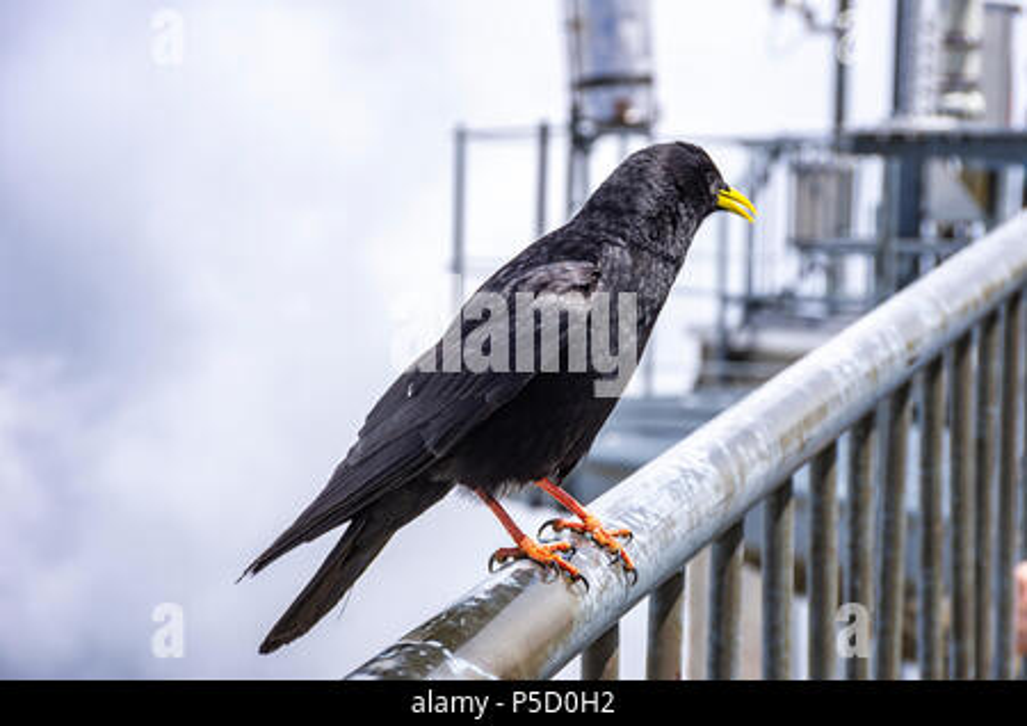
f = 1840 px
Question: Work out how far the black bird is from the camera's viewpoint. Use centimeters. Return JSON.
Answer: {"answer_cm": 100}

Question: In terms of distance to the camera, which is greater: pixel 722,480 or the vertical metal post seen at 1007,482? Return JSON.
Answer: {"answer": "vertical metal post seen at 1007,482"}

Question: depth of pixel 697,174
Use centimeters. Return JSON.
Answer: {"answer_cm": 111}

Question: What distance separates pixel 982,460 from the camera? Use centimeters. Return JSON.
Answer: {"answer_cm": 121}

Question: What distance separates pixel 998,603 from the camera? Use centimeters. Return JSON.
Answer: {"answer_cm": 123}

